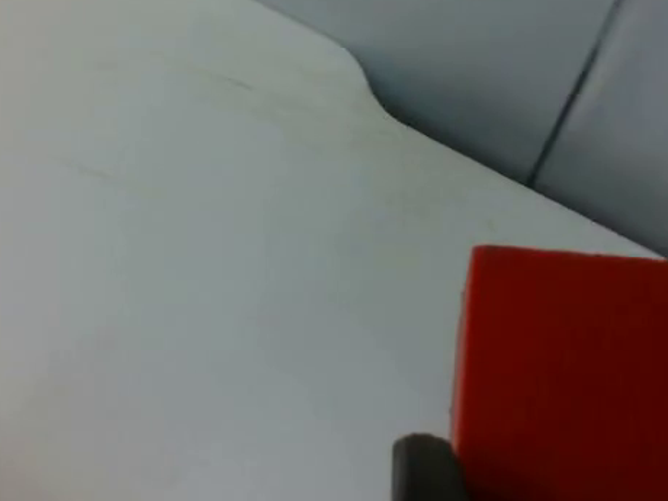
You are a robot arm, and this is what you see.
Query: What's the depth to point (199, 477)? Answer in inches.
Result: 18 inches
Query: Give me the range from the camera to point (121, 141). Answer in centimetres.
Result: 53 centimetres
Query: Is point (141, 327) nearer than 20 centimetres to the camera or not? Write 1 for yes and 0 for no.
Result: 0
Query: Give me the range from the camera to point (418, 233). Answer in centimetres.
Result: 51 centimetres
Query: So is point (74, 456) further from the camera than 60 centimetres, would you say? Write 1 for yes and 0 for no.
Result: 0
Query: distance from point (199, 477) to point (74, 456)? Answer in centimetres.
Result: 7 centimetres
